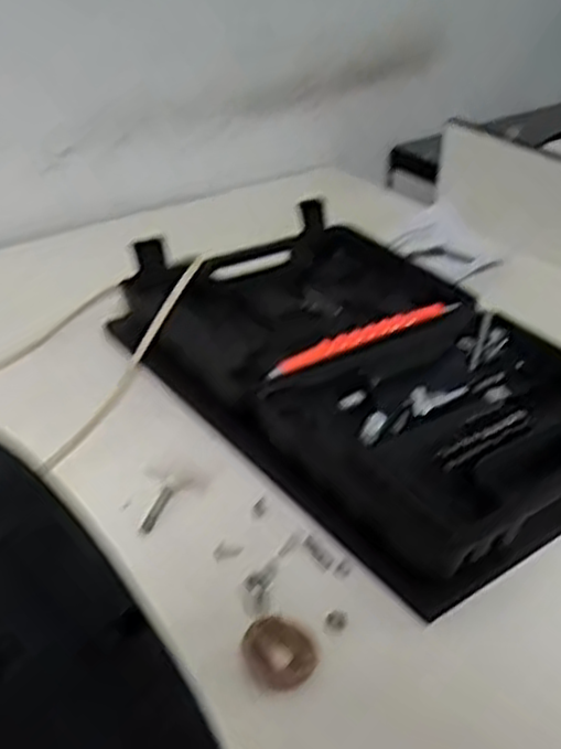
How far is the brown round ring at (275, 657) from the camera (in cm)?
39.0
